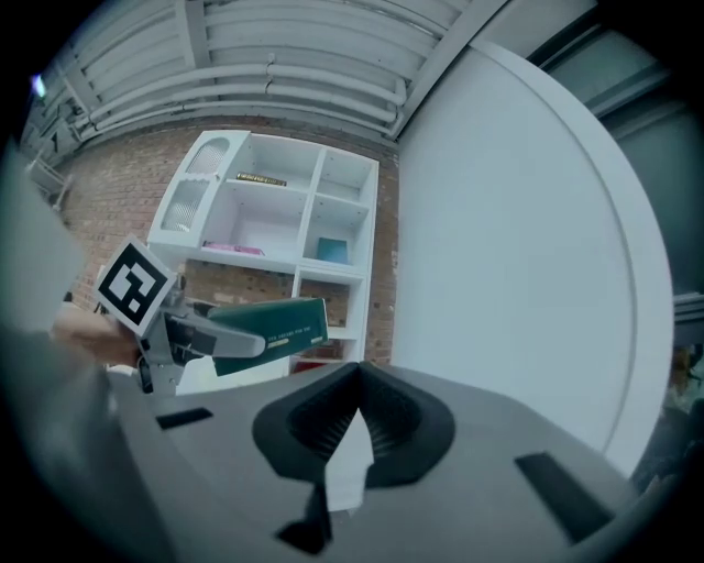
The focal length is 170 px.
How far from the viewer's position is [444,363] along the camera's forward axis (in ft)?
2.05

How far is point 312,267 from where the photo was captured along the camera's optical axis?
2.057 feet

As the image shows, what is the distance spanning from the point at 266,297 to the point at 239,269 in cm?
22.1

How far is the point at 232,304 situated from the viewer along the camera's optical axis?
2.541 feet

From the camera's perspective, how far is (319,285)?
36.64 inches

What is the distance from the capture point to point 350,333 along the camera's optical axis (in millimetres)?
702

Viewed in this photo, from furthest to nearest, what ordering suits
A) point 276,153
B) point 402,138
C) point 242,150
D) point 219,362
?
point 402,138 > point 276,153 > point 242,150 > point 219,362

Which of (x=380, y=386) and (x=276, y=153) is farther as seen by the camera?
(x=276, y=153)

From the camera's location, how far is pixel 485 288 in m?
0.51

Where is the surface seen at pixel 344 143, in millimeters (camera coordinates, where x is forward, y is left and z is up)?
(1133, 96, 1121)

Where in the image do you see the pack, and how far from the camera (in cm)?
(272, 328), 18.2 cm

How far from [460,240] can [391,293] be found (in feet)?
1.79

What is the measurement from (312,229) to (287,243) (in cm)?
16.2

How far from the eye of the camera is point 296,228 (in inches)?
33.97

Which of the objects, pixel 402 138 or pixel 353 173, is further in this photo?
pixel 402 138

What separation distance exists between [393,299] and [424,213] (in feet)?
1.85

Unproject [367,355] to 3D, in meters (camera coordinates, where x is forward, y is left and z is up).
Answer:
(0.965, -0.070, -0.462)

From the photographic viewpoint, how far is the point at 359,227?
0.87 meters
